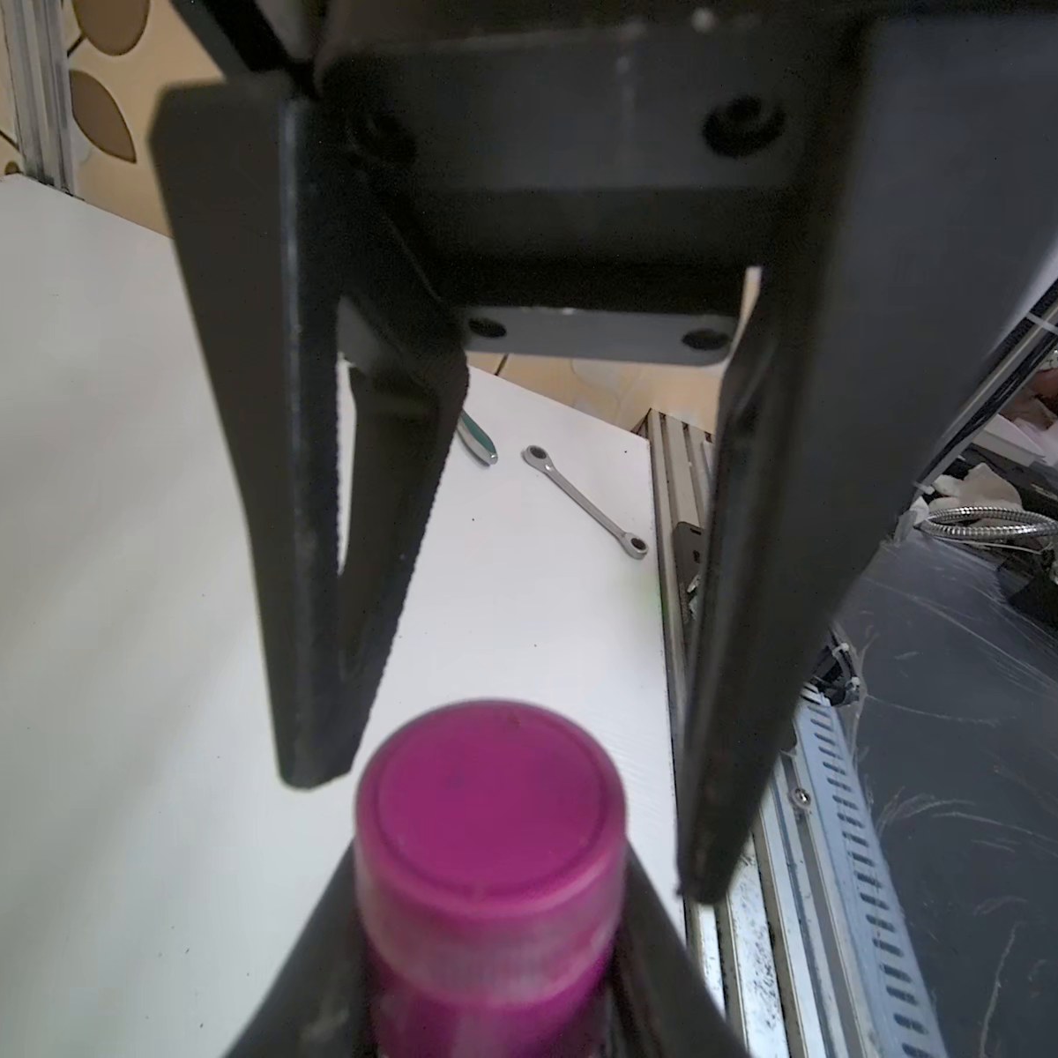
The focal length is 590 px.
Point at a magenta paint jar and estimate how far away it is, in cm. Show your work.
Location: (489, 846)
Opposite edges: (356, 879), (623, 879)
Size in the image = 623 - 356 = 267 px
Physical size: about 3.1 cm
Distance = focal length * physical size / size in the image = 590 * 3.1 / 267 = 6.9 cm
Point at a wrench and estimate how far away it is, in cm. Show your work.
Location: (536, 457)
Opposite edges: (526, 447), (645, 554)
Size in the image = sqrt((645 - 526)^2 + (554 - 447)^2) = 160 px
Physical size: about 13.9 cm
Distance = focal length * physical size / size in the image = 590 * 13.9 / 160 = 51.3 cm
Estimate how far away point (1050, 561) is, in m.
0.602
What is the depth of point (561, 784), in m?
0.073
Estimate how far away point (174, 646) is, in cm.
29.6
